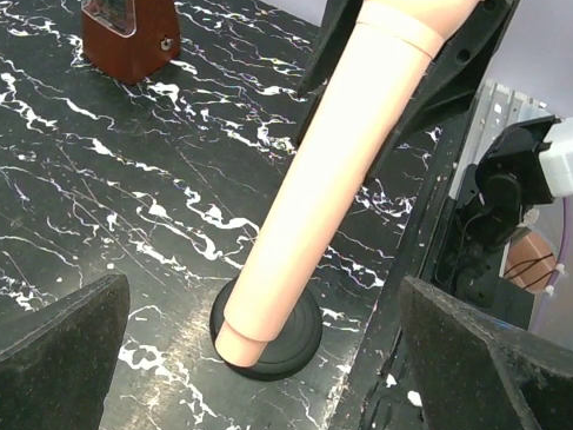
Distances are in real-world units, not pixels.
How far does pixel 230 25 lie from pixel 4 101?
334 millimetres

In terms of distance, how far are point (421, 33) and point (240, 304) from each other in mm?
143

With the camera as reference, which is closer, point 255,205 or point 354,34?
point 354,34

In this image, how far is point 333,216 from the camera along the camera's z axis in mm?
210

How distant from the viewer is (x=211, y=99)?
60.6cm

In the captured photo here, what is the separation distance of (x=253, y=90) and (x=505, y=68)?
0.39 m

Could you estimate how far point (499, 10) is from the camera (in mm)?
287

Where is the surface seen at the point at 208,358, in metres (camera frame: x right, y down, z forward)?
(-0.072, 0.134, 0.422)

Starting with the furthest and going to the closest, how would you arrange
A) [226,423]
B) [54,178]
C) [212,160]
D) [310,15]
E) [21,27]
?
1. [310,15]
2. [21,27]
3. [212,160]
4. [54,178]
5. [226,423]

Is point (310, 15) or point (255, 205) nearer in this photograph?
point (255, 205)

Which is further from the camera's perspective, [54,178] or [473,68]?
[54,178]

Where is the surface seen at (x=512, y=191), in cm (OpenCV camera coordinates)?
(22.1, -2.3, 45.8)

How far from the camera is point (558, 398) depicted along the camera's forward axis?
70mm

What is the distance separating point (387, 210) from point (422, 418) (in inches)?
9.32

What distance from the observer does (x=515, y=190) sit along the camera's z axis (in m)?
0.46

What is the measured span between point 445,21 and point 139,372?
0.36m

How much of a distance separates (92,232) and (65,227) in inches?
1.11

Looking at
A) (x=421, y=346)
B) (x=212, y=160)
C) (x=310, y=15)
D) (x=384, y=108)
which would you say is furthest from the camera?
(x=310, y=15)

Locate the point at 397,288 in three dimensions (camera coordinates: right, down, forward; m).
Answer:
(0.122, 0.081, 0.510)

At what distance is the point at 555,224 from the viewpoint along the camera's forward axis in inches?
23.48

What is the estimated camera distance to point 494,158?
462 mm

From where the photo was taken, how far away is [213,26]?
690 mm

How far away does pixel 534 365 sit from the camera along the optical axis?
0.08 meters
